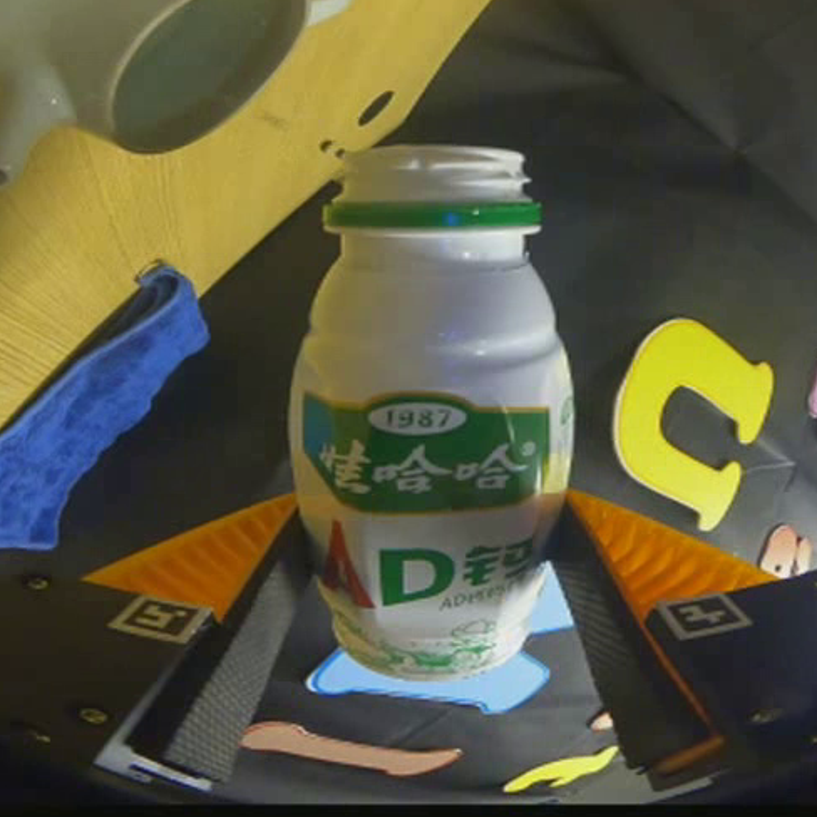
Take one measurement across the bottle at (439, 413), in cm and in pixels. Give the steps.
Actual span ~ 5.6 cm
Endpoints: (290, 413), (573, 413)
Apparent span = 573 - 290 = 283 px
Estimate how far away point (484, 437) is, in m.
0.098
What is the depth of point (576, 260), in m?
0.665
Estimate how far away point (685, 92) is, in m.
0.745
